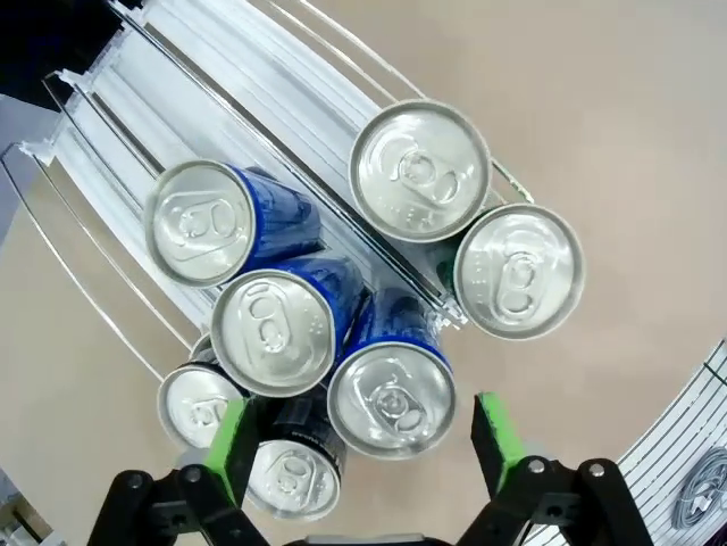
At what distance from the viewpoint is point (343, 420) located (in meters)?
0.159

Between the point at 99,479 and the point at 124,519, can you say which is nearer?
the point at 124,519

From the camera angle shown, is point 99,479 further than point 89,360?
Yes

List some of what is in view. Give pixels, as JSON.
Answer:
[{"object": "white wire-lane dispenser", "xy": [215, 85]}]

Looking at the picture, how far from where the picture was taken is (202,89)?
0.911 ft

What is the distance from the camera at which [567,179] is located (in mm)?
273

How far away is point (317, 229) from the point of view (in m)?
0.267

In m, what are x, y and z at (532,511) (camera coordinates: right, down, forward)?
(0.038, 0.054, 0.078)

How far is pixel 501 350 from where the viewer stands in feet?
0.968

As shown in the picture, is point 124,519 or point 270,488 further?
point 270,488

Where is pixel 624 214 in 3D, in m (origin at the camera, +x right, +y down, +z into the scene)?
(0.202, -0.048, 0.273)

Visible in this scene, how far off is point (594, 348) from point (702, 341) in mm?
126

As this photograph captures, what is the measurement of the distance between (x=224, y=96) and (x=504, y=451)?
29.3 cm

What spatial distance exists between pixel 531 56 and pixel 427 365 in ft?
0.815

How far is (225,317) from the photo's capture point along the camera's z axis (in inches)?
6.21

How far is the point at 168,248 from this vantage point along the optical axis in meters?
0.157

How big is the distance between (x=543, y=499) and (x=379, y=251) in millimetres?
215

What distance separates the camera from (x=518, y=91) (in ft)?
0.874
